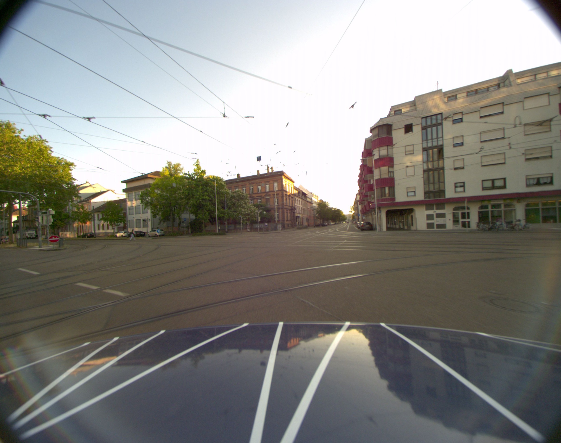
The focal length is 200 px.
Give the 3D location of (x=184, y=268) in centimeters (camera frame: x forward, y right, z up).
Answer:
(811, -399, -183)

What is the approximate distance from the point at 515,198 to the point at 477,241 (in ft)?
54.2

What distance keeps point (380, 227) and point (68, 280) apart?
31025mm

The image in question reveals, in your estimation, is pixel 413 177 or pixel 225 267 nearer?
pixel 225 267

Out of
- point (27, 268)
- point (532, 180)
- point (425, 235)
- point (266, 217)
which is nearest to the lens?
point (27, 268)

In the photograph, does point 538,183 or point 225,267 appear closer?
point 225,267

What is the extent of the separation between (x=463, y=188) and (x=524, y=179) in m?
4.90

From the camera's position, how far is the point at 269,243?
54.3 ft

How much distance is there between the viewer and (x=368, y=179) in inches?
1514

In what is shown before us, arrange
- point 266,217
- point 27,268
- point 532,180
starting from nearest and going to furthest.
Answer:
point 27,268
point 532,180
point 266,217

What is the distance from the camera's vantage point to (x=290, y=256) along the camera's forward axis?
10.5m

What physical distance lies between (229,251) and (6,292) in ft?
27.7

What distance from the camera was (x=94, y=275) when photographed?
7.57 meters

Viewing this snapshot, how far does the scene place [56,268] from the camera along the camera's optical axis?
9185 mm

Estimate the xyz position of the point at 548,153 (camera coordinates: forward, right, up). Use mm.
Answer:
(20342, 27618, 7296)

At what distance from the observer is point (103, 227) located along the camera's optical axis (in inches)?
2421

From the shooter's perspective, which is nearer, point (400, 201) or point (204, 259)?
point (204, 259)

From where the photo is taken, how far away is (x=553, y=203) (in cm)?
2037

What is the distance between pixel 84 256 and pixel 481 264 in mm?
21532

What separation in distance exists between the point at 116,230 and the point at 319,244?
223 ft

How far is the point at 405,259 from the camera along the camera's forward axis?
8034 mm

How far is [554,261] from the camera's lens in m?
6.58

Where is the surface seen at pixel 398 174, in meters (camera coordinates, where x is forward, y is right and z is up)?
(26.29, 15.60, 6.60)
